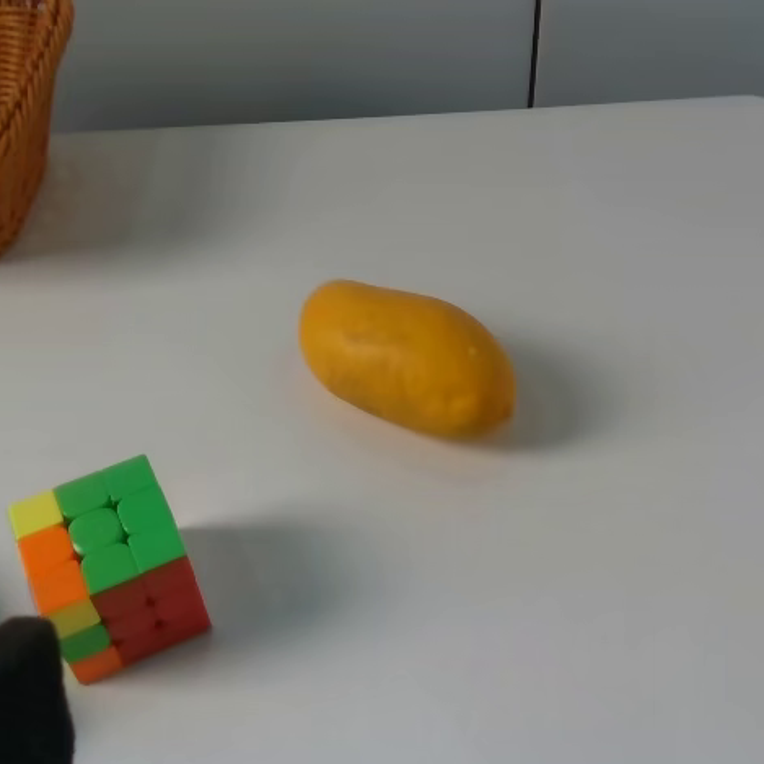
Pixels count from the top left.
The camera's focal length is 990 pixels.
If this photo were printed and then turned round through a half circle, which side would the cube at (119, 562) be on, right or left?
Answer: right
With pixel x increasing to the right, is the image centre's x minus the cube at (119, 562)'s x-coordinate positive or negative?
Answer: positive
